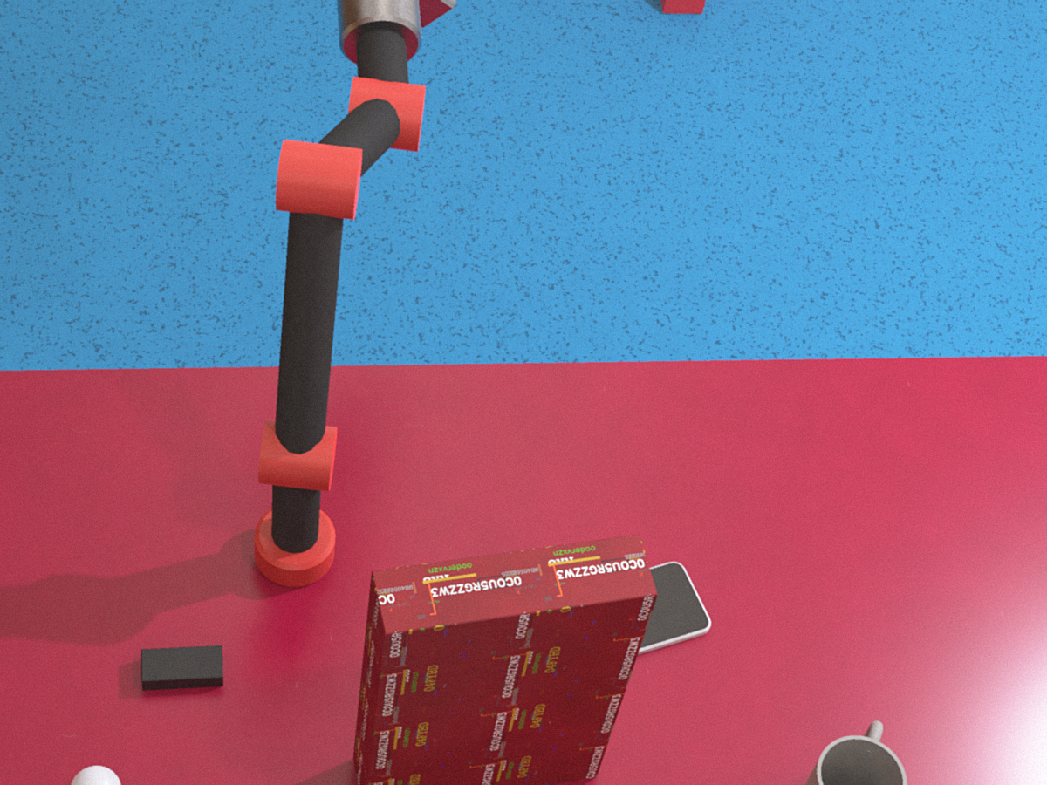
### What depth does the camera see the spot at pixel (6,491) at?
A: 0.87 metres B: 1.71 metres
B

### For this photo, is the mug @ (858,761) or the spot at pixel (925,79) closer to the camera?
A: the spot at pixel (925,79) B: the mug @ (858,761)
B

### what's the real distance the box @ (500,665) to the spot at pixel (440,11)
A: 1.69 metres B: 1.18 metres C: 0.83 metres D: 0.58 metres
D

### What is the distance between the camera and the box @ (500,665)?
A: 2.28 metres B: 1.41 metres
B

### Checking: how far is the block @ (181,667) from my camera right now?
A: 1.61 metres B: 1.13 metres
A

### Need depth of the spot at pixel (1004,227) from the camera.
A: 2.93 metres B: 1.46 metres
A

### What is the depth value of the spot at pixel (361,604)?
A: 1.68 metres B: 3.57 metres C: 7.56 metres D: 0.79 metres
A

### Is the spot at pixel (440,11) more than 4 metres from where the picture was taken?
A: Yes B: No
B

